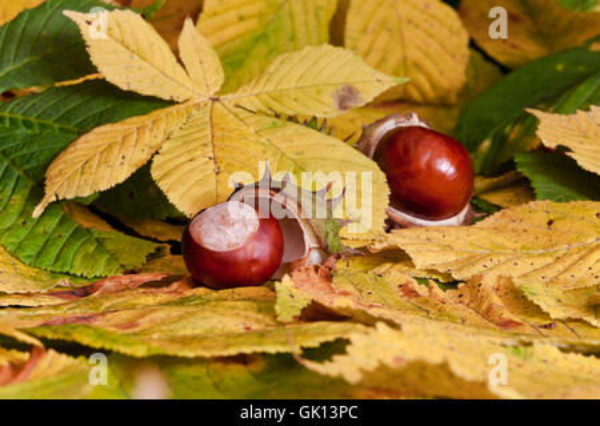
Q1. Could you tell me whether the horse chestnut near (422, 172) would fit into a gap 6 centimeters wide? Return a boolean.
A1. True

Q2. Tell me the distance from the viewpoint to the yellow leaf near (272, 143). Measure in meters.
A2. 0.306 meters

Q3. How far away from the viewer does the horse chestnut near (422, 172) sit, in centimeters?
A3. 32.6 centimeters

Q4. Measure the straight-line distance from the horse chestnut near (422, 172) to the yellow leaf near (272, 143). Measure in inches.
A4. 2.1 inches

